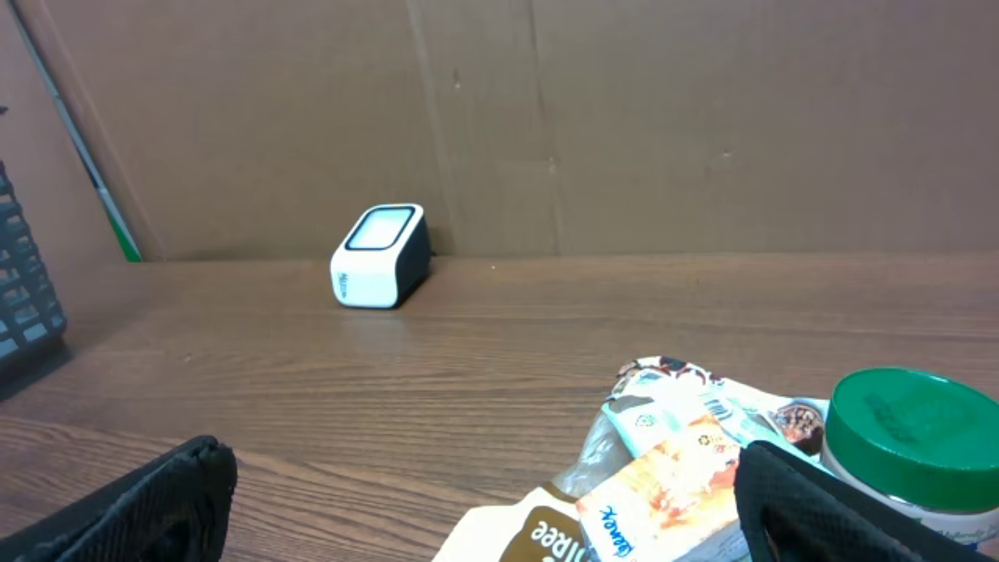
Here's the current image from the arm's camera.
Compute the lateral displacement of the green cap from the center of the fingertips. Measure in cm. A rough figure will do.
Right: 18 centimetres.

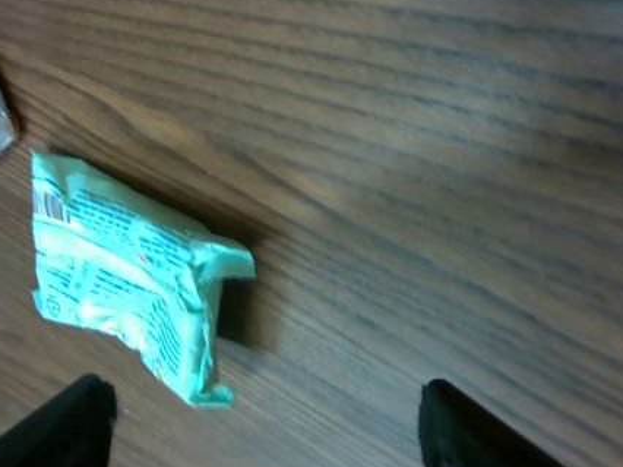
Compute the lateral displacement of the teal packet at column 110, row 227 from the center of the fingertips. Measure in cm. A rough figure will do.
Left: 6 centimetres.

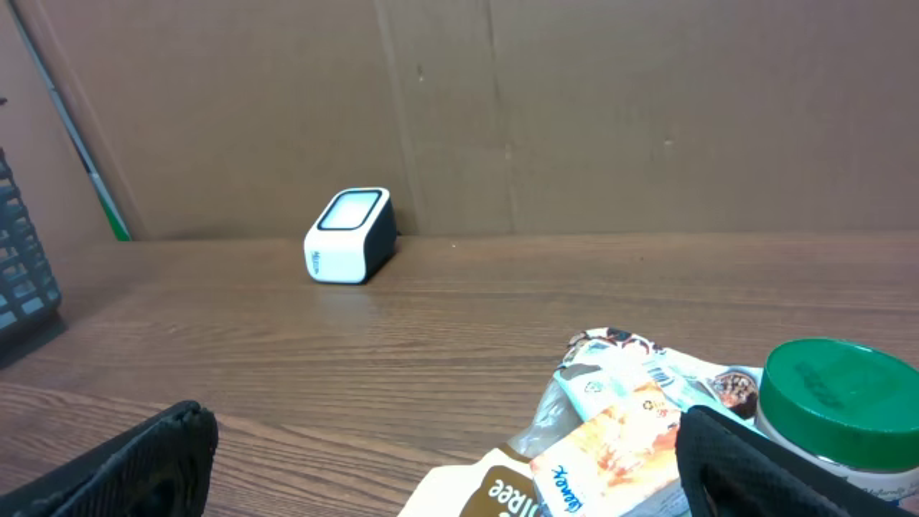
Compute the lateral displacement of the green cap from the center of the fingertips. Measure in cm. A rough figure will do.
Right: 18 centimetres.

